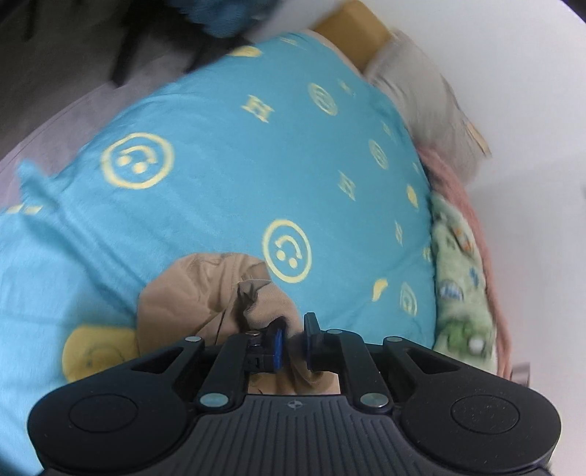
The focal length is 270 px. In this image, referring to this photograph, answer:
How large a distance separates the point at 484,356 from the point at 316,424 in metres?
0.69

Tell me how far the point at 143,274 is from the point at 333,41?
972 mm

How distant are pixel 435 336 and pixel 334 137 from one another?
53.0 cm

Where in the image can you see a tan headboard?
(351,22)

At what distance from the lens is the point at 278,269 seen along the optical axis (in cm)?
30.9

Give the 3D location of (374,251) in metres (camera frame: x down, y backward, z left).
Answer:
(-0.008, -0.474, -0.140)

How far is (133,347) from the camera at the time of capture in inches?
6.89

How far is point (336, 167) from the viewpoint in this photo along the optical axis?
457 mm

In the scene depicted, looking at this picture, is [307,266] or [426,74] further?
[426,74]

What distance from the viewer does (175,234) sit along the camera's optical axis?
0.23m

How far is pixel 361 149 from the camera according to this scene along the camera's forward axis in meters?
0.55

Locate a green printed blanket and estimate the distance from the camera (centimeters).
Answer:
[457, 278], 66.8 centimeters

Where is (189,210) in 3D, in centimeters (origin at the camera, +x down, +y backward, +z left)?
(-4.4, -25.0, 10.3)

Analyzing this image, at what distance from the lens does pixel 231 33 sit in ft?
2.09

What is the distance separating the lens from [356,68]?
77.6 centimetres

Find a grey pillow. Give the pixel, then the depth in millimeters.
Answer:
(432, 106), 793 millimeters

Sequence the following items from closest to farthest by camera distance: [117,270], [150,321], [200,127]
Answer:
[150,321] < [117,270] < [200,127]

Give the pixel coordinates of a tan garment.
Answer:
(190, 304)

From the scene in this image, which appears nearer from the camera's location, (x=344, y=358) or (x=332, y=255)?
(x=344, y=358)

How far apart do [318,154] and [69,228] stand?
374mm

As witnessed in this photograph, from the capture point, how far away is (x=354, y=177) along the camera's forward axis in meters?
0.50
